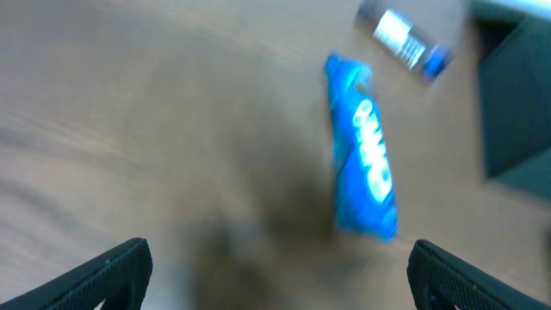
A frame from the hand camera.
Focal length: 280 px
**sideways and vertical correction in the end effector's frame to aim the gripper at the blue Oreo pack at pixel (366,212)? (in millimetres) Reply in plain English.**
Go 67 mm right and 59 mm down.

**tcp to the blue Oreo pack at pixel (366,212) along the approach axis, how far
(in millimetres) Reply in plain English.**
100 mm or so.

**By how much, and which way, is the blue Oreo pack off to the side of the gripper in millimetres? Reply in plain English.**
Best guess: 67 mm right.

